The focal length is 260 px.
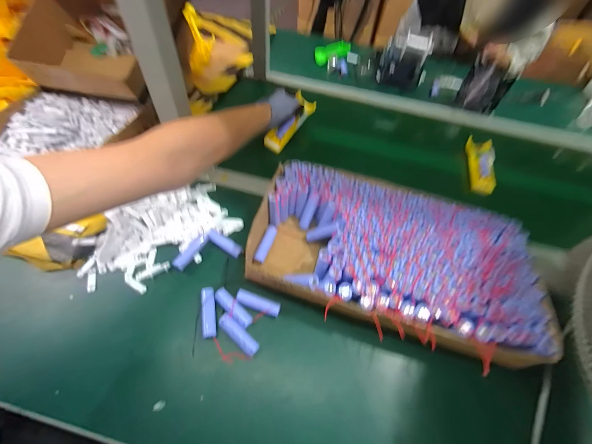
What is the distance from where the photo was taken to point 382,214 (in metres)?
0.421

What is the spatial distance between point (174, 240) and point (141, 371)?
0.188 meters

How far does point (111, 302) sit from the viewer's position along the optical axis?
380mm

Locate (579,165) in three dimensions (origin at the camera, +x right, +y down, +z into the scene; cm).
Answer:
(110.8, -22.2, 101.8)

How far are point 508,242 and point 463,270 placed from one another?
105 mm

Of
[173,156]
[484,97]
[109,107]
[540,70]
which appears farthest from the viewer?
[540,70]

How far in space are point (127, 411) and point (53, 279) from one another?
22.4 cm

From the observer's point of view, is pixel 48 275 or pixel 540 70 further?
pixel 540 70

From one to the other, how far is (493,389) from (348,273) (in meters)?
0.253

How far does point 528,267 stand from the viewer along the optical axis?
0.384 m

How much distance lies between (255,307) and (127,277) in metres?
0.200

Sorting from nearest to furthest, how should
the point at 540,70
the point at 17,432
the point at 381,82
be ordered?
1. the point at 17,432
2. the point at 381,82
3. the point at 540,70

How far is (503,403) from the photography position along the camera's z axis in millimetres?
347

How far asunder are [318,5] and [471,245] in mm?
1169

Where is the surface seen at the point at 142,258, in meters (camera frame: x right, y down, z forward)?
(-0.244, 0.059, 0.414)

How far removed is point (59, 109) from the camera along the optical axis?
0.490 m

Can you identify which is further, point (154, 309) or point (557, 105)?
point (557, 105)

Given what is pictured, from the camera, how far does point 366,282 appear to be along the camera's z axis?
352 millimetres

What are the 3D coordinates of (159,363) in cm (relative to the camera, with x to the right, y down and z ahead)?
(-18.3, 19.0, 34.9)

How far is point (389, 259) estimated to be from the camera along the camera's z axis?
374 millimetres

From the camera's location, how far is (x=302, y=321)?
0.387m

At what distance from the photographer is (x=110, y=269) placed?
1.317 ft

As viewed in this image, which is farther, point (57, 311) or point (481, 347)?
point (57, 311)
